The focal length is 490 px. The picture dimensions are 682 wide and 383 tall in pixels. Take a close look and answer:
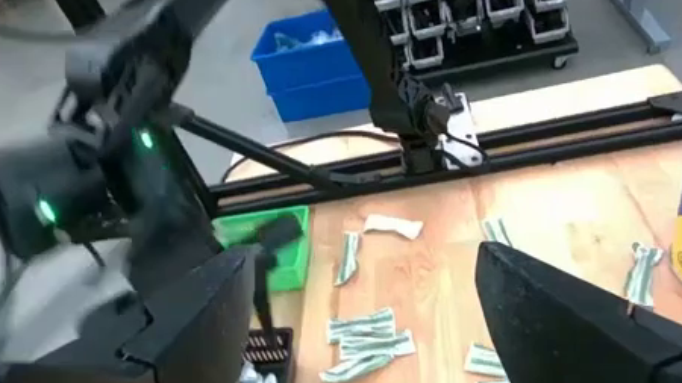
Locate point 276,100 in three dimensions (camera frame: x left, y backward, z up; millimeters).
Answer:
(324, -2445, 455)

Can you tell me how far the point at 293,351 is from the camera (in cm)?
56.7

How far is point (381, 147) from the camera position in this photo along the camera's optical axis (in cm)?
81.4

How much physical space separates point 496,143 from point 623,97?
19.6cm

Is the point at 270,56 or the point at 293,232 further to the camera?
the point at 270,56

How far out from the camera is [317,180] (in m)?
0.744

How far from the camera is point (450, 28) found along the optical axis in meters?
2.170

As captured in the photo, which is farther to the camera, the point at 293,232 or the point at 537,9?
the point at 537,9

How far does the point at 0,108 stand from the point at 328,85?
2567 millimetres

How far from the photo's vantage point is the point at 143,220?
1.103 ft

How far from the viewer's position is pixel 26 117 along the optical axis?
311.6 centimetres

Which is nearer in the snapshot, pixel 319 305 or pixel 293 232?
pixel 293 232

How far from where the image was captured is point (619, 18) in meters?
2.333

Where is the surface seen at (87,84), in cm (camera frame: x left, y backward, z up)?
(17.4, -32.6, 7.4)

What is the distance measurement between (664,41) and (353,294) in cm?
212.8

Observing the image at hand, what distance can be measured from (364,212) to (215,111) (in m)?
2.281

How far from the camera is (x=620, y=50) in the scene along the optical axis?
7.063ft

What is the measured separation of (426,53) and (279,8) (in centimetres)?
191.6

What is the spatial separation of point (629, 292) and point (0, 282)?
7.905 ft

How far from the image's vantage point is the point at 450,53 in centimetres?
229.5

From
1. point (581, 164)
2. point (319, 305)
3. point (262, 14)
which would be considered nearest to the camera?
point (319, 305)

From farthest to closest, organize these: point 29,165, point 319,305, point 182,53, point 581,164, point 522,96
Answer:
1. point 522,96
2. point 581,164
3. point 319,305
4. point 182,53
5. point 29,165

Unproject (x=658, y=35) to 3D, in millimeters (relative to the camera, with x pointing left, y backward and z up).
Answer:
(-1337, -2118, 660)
